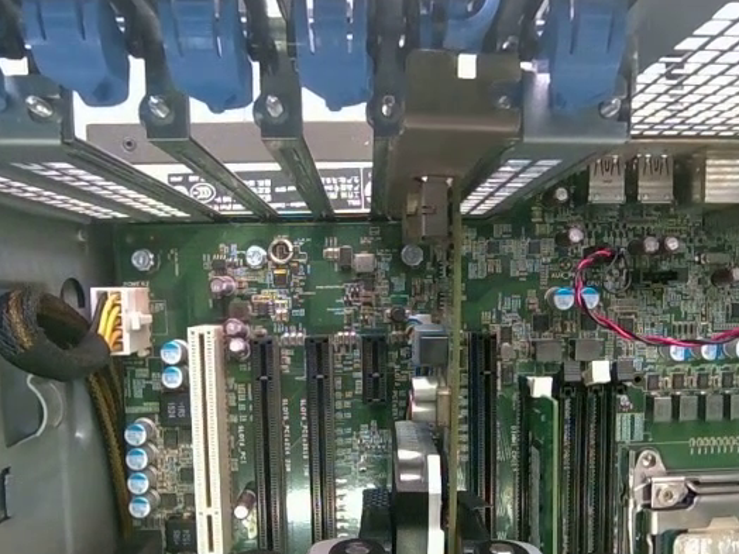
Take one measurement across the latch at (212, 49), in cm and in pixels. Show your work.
True size ≈ 1.2 cm
Edges: (166, 58), (244, 43)
Apparent size = √((244 - 166)² + (58 - 43)²) = 79 px
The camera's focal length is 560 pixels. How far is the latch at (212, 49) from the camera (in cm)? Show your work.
Depth = focal length · true size / apparent size = 560 · 1.2 / 79 = 8.5 cm
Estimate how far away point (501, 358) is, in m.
0.214
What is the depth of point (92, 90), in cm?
9.0
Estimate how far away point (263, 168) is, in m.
0.133
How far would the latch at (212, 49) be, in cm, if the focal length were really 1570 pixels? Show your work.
Depth = focal length · true size / apparent size = 1570 · 1.2 / 79 = 23.8 cm
